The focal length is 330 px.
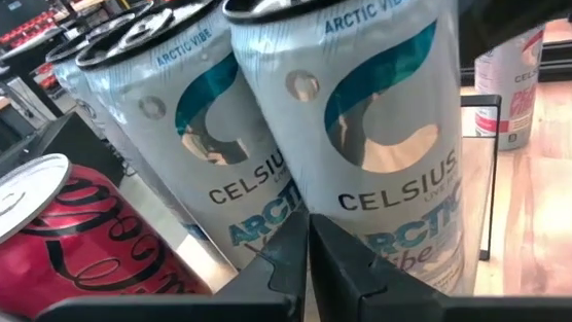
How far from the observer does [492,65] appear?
1.116 feet

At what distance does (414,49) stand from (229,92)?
51 millimetres

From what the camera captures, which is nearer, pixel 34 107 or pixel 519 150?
pixel 519 150

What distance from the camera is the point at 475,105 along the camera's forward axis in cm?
21.0

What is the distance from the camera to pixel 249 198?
4.70 inches

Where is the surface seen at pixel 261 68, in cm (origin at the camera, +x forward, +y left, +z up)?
(7.9, 0.6, 2.2)

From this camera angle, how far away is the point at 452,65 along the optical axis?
0.083 m

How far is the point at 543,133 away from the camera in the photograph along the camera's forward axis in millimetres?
398

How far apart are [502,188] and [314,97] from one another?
36.7 cm

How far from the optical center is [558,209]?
0.326 meters

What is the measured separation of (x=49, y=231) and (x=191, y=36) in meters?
0.086

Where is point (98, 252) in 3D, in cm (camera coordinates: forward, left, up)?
(12.5, 7.3, -3.5)

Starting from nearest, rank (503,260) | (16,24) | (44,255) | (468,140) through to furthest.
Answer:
1. (44,255)
2. (468,140)
3. (503,260)
4. (16,24)

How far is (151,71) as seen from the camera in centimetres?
9.2

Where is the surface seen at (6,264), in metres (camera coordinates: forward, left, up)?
(0.109, 0.095, -0.035)

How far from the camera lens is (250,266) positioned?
0.067 m

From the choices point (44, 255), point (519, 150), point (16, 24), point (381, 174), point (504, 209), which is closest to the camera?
point (381, 174)

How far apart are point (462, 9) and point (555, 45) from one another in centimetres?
49.3

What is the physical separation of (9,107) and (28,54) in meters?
0.515

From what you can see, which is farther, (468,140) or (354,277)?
(468,140)

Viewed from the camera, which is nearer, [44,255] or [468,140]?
[44,255]

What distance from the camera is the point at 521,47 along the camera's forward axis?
31.8 cm

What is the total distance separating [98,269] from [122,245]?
0.013 metres
